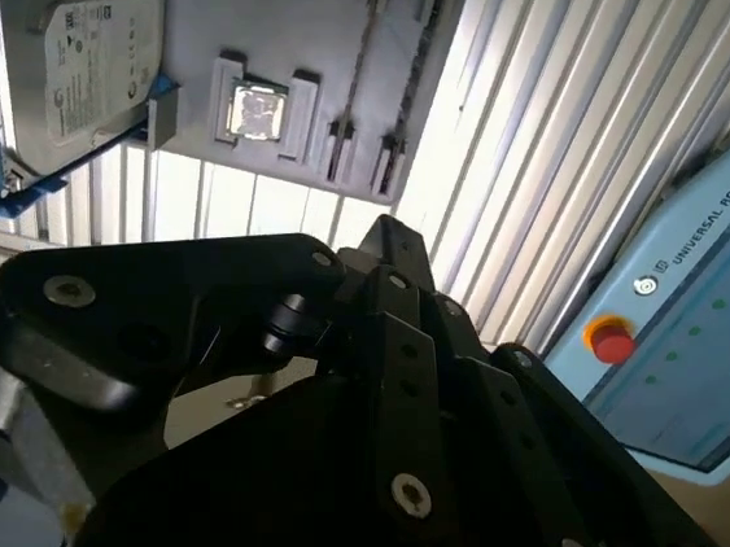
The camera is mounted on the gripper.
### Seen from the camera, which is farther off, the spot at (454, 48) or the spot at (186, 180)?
It would be the spot at (186, 180).

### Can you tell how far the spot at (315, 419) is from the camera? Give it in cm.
It's about 7.9 cm away.

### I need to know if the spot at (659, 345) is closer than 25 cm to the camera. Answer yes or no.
no

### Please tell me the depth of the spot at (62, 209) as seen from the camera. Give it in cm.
I'd estimate 39.0 cm.

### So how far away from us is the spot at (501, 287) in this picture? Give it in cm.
That's 41.4 cm.

